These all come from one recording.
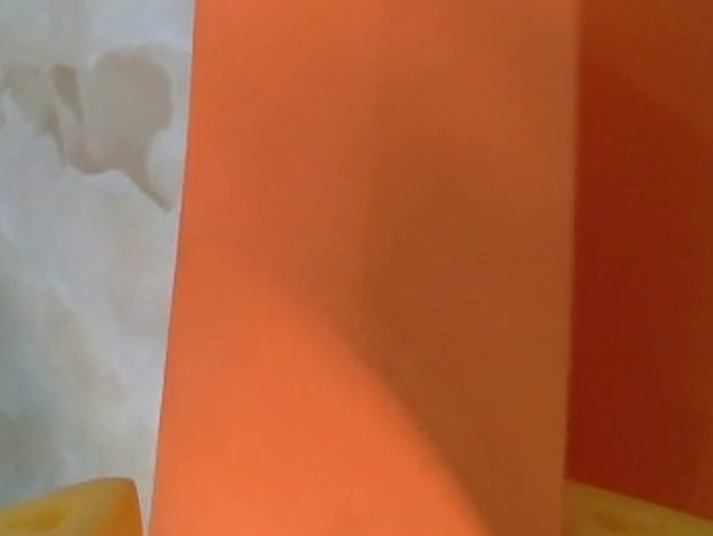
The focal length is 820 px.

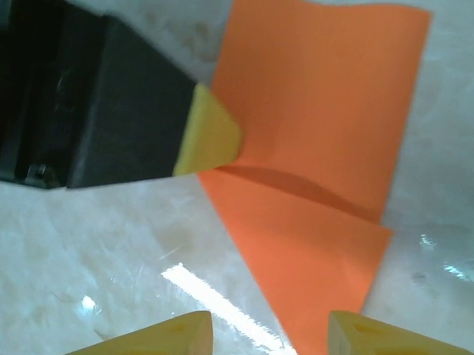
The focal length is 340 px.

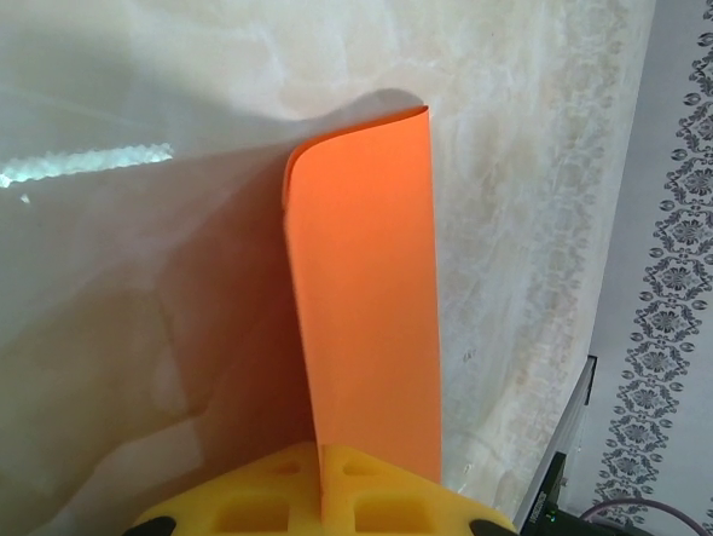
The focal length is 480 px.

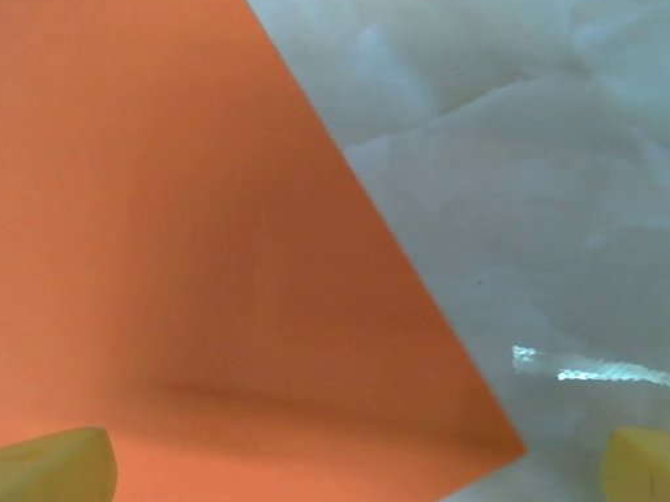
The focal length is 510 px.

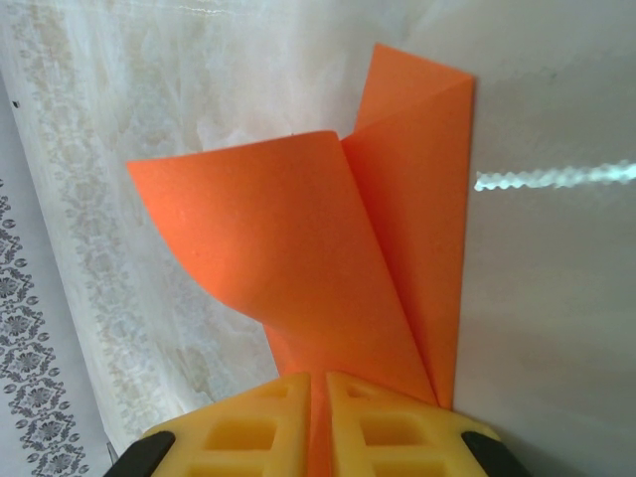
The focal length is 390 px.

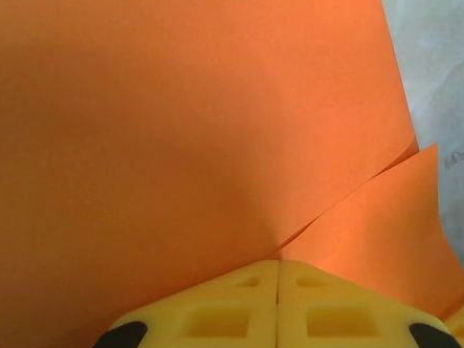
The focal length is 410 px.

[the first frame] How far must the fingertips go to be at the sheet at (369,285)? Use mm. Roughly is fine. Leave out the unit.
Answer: 31
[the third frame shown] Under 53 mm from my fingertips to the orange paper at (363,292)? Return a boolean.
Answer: True
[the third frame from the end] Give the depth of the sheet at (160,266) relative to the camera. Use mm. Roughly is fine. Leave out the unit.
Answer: 117
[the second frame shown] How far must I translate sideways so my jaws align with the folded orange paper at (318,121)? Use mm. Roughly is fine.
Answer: right 25
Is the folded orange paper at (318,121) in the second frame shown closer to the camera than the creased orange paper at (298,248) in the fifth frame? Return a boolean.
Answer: False
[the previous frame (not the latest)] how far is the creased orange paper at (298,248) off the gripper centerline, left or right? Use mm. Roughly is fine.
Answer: left 4
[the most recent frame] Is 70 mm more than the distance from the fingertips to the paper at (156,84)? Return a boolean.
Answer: True
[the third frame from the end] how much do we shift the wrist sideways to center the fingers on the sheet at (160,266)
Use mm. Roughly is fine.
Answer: left 45
